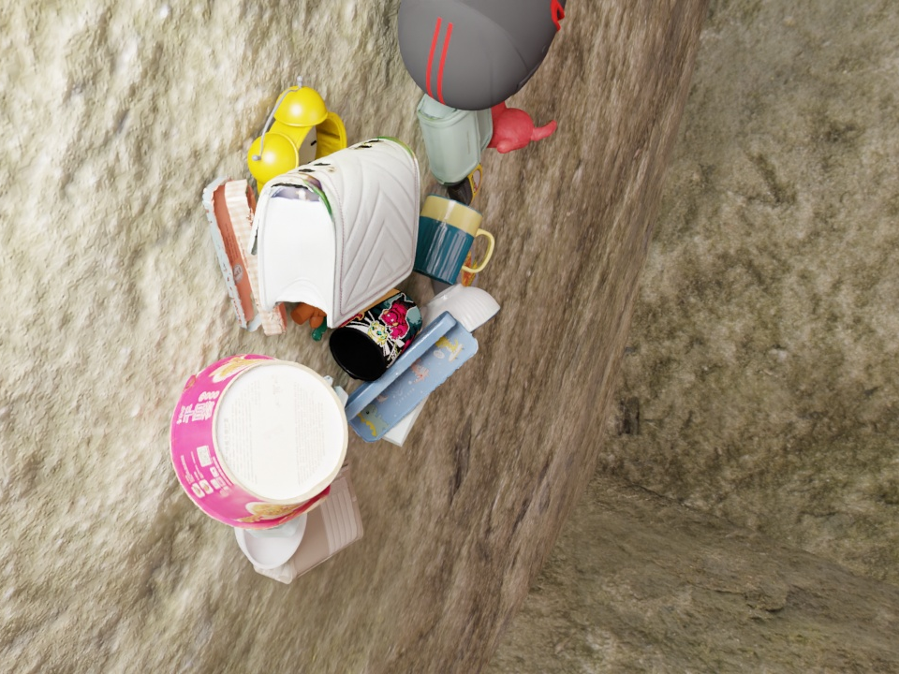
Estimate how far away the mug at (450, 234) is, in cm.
119.6
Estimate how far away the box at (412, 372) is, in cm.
113.9
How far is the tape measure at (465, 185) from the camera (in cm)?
125.2
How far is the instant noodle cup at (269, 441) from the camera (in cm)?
83.9
